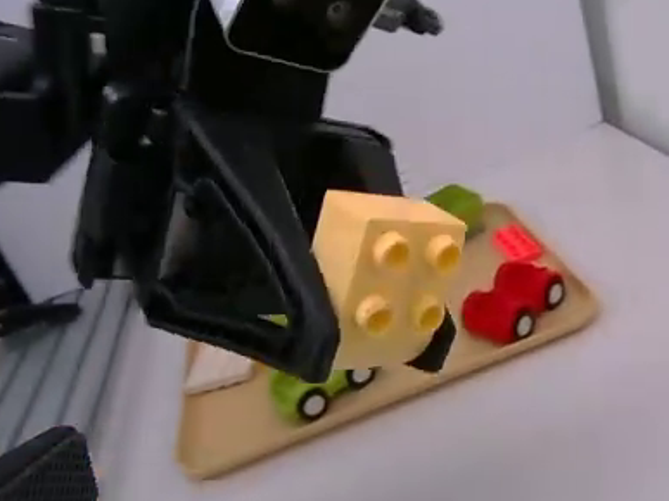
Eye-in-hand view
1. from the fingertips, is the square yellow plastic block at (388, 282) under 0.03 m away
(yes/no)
no
